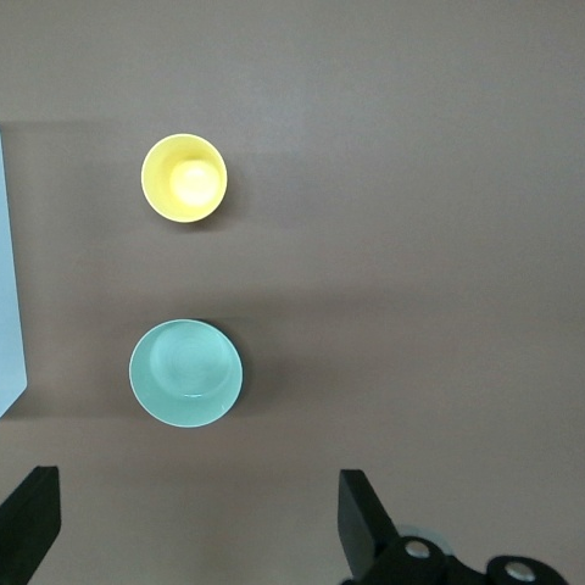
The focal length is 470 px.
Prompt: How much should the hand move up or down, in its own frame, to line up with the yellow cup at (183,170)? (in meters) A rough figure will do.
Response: 0.17 meters up

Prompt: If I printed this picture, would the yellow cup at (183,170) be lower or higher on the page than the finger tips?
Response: Higher

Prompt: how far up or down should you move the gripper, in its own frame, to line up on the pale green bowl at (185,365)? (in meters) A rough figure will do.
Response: 0.05 meters down

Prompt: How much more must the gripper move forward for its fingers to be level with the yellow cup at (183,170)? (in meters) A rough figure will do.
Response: 0.35 meters

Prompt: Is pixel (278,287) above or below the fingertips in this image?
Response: Above

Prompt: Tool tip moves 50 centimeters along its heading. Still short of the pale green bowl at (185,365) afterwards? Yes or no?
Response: No

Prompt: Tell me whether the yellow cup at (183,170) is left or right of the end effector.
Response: Left

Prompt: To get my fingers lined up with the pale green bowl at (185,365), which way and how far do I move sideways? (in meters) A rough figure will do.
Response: 0.04 meters left

